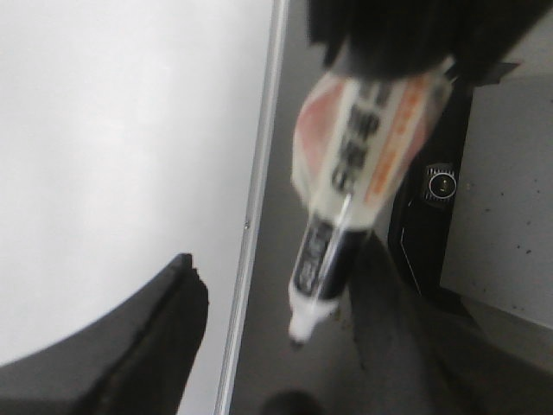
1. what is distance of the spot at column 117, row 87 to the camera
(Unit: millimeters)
282 mm
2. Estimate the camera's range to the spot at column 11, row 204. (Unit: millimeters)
264 mm
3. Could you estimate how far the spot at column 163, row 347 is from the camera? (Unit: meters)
0.086 m
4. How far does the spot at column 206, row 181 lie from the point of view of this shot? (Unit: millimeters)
333 mm
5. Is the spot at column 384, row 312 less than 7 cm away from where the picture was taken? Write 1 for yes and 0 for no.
0
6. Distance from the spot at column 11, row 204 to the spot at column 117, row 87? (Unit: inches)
3.9 in
